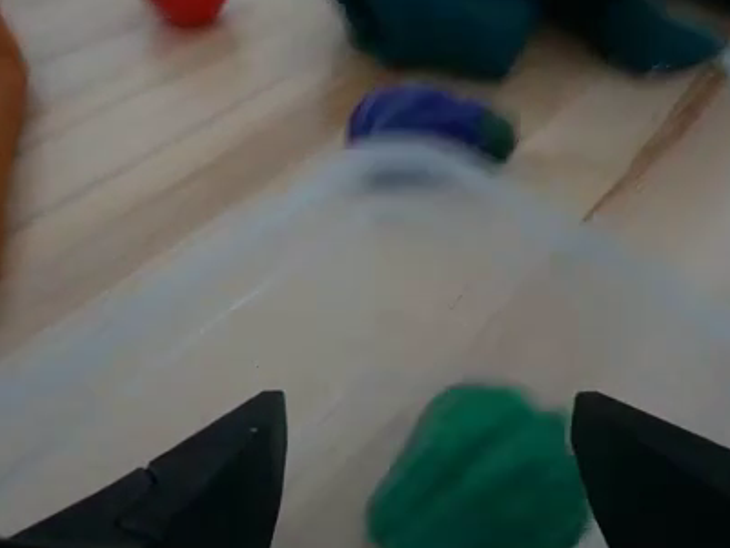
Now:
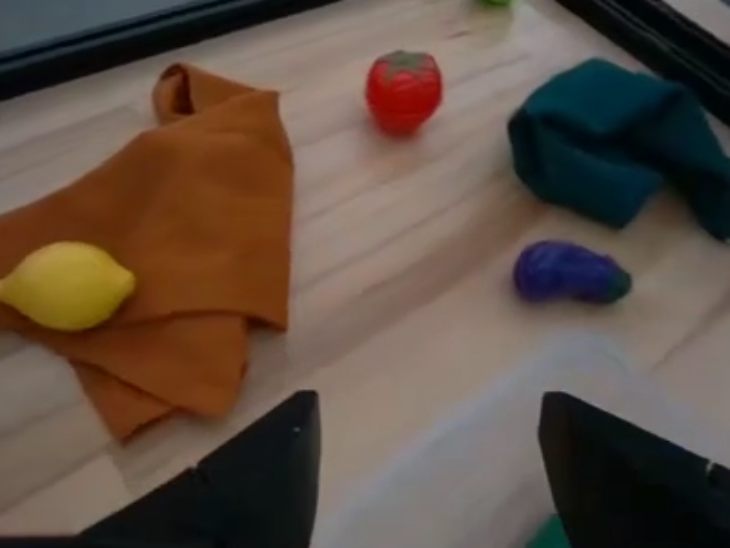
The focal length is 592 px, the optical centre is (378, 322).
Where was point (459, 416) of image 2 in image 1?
[277, 349]
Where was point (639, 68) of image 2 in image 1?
out of view
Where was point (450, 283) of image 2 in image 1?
[262, 178]
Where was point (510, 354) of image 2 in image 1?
[355, 252]
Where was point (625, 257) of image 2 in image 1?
[512, 113]
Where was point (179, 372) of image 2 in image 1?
out of view
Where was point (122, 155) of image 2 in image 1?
out of view
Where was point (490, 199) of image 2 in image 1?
[319, 76]
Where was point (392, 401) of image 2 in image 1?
[166, 346]
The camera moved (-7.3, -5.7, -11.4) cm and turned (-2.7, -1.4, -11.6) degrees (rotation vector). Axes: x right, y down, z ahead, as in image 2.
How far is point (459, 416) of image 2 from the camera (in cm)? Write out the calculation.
In image 1: (277, 349)
Lens distortion: small
Corrected for the turn = (277, 349) rotated by (2.7, 1.4, 11.6) degrees = (291, 302)
Disparity in x = 291 - 459 = -168 px
Pixels from centre = 291 - 378 = -87 px
Depth = (focal length · move right - pixels from centre · move ahead) / disparity = (592 · (-7.3) - (-87) · (-11.4)) / (-168) = (-4321.6 - 991.8) / (-168) = -5313.4 / (-168) = 31.6 cm
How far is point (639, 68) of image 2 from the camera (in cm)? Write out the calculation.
In image 1: out of view, so can't triangulate
Depth by eye ≈ 53.5 cm
